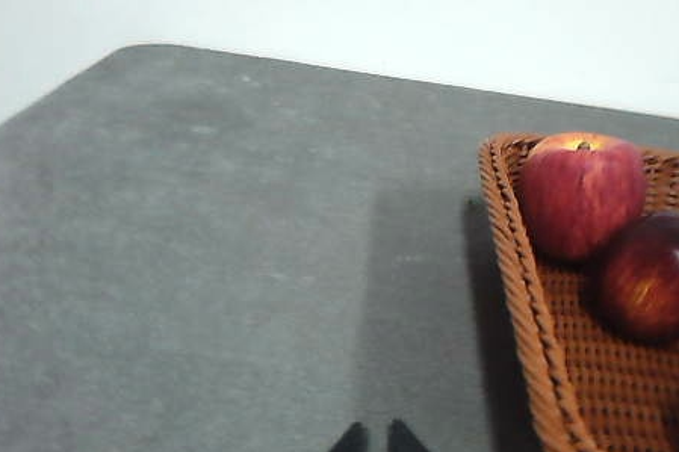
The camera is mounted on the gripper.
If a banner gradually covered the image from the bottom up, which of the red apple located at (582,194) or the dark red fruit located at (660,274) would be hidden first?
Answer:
the dark red fruit
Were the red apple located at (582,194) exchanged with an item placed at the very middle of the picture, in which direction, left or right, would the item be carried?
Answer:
right
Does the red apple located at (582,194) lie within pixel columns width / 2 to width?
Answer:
yes
